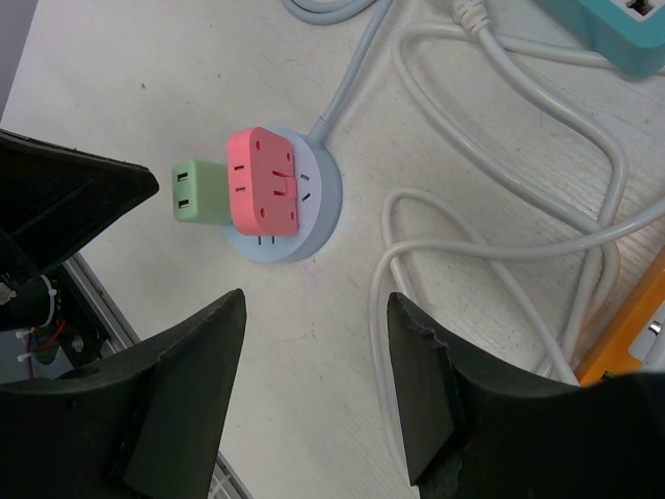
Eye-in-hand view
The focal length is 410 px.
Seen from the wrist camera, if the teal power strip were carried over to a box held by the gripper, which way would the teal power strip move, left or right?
left

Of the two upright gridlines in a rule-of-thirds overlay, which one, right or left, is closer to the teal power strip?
right

